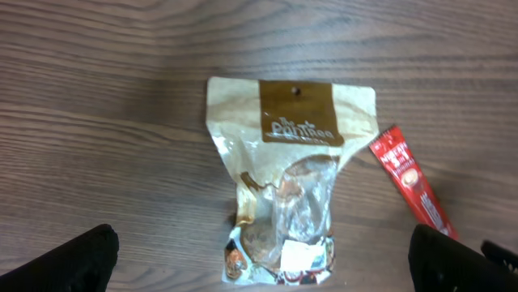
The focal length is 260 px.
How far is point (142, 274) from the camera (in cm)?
28.8
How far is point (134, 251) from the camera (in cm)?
27.9
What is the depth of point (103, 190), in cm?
25.9
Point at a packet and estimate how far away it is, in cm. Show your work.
Pixel: (389, 147)
Endpoints: (402, 195), (427, 181)
Size in pixels = √((427 − 402)² + (195 − 181)²) = 29 px
Actual size ≈ 2.9 cm
Depth = focal length × actual size / size in pixels = 260 × 2.9 / 29 = 26.0 cm
